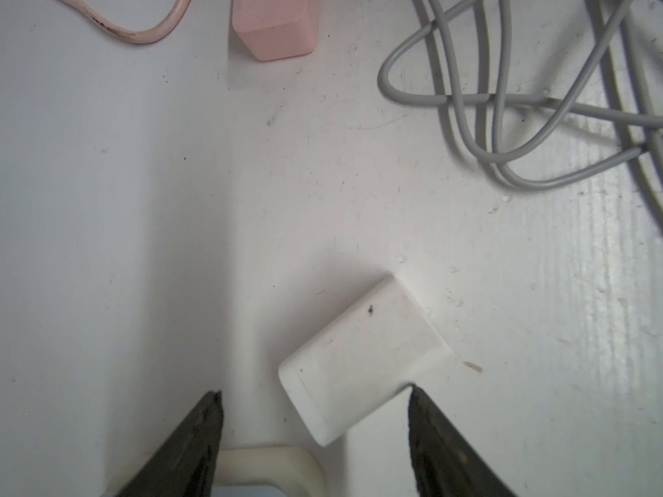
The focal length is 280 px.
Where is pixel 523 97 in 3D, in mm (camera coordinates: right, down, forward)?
(89, -66, 136)

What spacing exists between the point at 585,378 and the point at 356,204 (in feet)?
0.406

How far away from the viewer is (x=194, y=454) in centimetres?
7.5

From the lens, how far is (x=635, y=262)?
0.128m

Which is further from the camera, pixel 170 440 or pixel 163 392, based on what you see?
pixel 163 392

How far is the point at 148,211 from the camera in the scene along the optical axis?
0.613ft

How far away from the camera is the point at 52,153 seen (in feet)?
0.697

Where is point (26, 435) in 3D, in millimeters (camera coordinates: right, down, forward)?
(-239, 137, 202)

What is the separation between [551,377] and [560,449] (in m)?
0.028

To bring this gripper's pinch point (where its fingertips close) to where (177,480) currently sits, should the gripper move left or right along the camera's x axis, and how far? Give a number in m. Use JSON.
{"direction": "left", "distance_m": 0.030}

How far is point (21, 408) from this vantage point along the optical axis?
0.205m

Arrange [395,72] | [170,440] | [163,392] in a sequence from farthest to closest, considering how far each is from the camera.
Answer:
[163,392] → [395,72] → [170,440]

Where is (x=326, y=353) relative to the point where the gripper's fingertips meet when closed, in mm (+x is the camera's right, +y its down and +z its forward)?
(6, -13, 6)

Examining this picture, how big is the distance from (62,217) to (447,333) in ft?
0.938

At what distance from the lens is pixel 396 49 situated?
152mm

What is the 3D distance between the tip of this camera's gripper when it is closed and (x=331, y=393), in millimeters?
9

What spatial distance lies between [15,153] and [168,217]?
18.4cm

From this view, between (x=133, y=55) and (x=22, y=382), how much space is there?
0.849 ft

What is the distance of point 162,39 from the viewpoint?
0.192 metres

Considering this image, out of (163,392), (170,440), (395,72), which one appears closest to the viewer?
(170,440)

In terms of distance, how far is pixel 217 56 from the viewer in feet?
0.593

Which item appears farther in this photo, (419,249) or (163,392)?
(163,392)

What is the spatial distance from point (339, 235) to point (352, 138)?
52 mm

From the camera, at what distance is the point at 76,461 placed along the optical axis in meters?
0.190

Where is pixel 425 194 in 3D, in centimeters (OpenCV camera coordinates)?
(4.8, -2.6, 14.8)

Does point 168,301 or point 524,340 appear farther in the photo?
point 168,301

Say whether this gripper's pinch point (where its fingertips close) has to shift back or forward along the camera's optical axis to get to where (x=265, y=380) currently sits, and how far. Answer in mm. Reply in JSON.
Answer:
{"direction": "forward", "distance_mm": 65}
